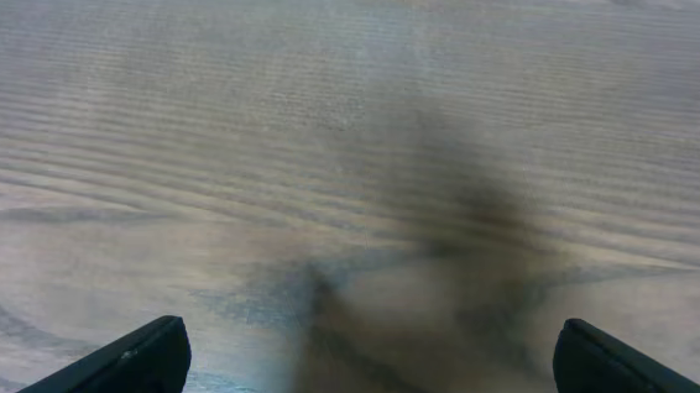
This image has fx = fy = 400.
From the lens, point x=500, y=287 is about 17.7cm away.
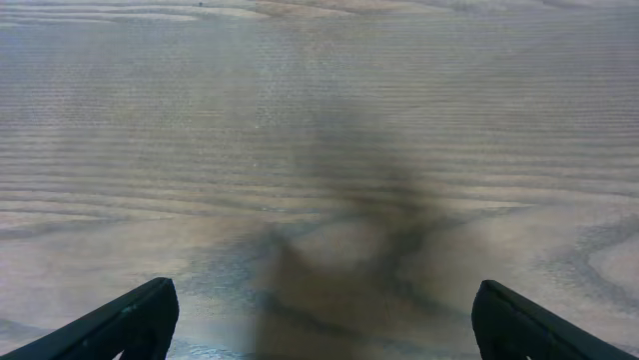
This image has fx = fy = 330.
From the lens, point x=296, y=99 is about 23.5cm away.
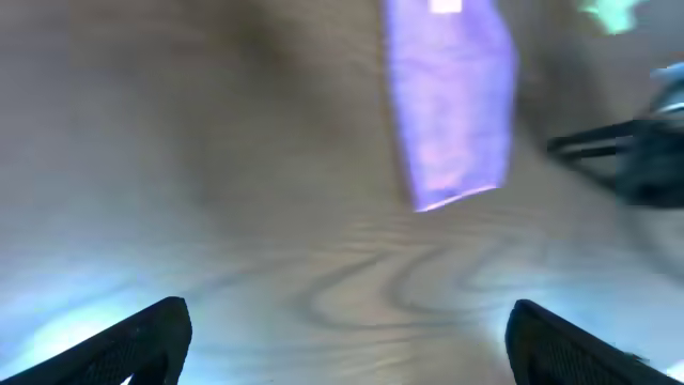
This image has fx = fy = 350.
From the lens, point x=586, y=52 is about 53.4cm away.
